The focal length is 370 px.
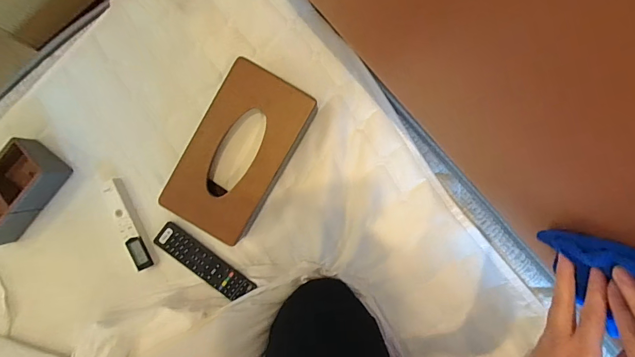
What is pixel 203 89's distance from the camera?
598 mm

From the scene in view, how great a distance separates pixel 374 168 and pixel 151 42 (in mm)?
412

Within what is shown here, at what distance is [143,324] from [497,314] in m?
0.55

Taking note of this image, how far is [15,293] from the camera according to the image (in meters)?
0.63

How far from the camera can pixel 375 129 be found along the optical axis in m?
0.59

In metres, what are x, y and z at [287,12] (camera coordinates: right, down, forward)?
(-0.047, -0.262, 0.587)

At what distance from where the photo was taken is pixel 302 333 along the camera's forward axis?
23.59 inches

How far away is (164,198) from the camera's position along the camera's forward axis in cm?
54.9

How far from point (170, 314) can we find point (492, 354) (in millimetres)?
509

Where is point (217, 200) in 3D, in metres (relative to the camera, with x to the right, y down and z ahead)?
(-0.146, 0.033, 0.541)

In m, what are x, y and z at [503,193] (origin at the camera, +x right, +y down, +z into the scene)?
(0.269, 0.021, 0.534)

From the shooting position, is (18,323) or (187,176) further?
(18,323)

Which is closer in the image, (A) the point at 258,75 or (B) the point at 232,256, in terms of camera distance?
(A) the point at 258,75

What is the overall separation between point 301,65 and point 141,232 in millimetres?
374

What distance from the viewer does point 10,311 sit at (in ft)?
2.03

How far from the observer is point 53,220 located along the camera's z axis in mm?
596

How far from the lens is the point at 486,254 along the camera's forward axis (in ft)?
1.88

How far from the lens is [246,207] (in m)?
0.54

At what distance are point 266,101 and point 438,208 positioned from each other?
30.7 cm

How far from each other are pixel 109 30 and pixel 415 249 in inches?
23.98

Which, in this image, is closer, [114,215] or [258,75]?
[258,75]
